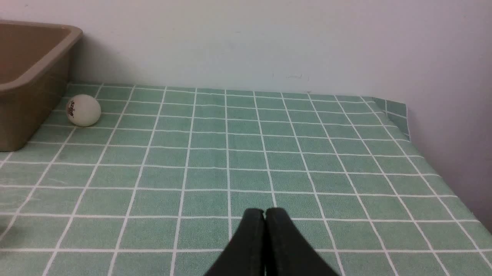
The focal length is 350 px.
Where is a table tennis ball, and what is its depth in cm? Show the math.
Location: (83, 110)
Edges: (83, 94), (83, 126)
Size in the image = 126 - 94 = 32 px
True size: about 4.1 cm
Depth = focal length * true size / size in the image = 350 * 4.1 / 32 = 44.8 cm
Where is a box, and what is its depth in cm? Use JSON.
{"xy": [34, 80], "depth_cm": 35.9}
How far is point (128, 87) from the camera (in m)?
0.564
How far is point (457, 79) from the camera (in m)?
0.627
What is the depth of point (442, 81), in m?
0.628
